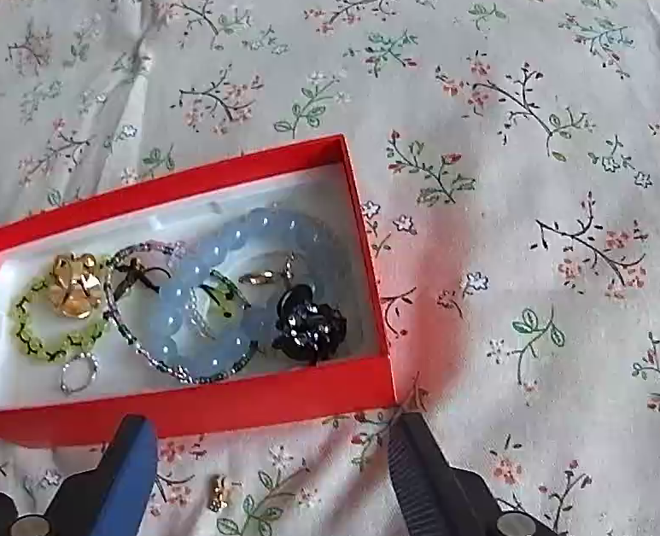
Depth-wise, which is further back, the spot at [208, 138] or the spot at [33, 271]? the spot at [208, 138]
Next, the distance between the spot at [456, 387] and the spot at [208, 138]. 19.2 cm
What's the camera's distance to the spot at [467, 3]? 29.5 cm
